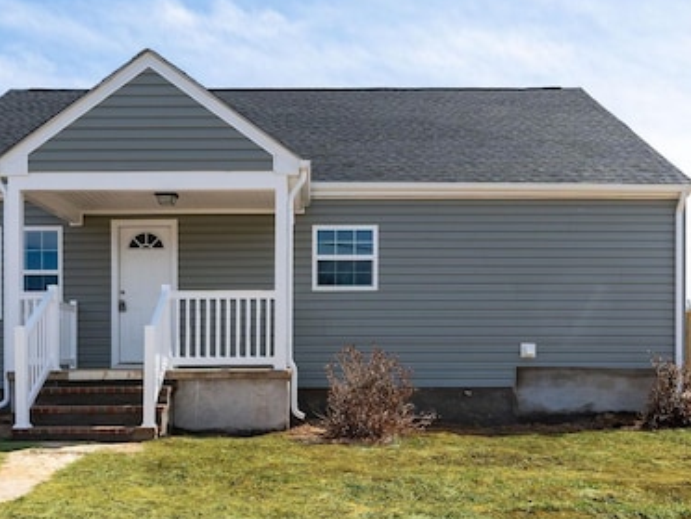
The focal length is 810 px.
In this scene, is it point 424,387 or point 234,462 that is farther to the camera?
point 424,387

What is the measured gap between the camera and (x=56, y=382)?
32.2 feet

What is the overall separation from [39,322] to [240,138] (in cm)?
327

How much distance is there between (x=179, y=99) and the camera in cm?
939

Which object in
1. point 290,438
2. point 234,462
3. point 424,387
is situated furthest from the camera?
point 424,387

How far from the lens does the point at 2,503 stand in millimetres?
5732

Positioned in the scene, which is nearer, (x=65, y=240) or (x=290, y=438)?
(x=290, y=438)

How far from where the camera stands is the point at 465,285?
11.5 m

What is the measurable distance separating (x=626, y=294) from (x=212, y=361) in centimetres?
595

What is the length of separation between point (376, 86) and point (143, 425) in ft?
28.2

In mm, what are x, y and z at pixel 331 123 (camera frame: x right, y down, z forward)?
(-233, -2249, 13353)

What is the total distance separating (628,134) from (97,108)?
823 cm

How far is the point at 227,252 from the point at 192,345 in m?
1.48

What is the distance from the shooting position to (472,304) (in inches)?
453

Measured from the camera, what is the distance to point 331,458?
25.6ft

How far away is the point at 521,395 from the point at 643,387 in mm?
1732

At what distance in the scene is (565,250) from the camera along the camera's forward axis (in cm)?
1161

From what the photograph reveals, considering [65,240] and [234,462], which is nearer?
[234,462]

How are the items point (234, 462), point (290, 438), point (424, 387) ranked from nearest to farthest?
point (234, 462)
point (290, 438)
point (424, 387)

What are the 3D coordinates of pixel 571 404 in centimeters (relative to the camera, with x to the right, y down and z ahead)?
(320, 205, 1150)

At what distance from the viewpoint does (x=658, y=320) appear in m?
11.6

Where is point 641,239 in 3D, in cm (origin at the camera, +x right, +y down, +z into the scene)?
(424, -29, 1163)

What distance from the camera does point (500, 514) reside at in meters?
5.38
